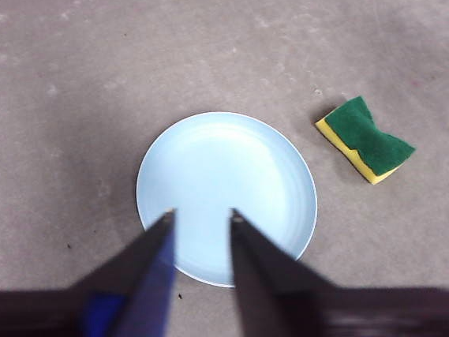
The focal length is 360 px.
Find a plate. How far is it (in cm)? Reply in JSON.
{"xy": [216, 162], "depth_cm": 43.5}
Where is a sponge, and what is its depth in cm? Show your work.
Pixel: (376, 151)
Edge pixels: (335, 109), (396, 169)
Size in the image = √((396 − 335)² + (169 − 109)²) = 86 px
True size ≈ 10.0 cm
Distance from the camera = focal length × true size ÷ size in the image = 360 × 10.0 ÷ 86 = 41.9 cm
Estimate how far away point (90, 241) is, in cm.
37.8
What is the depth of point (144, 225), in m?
0.371
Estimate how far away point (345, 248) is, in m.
0.413
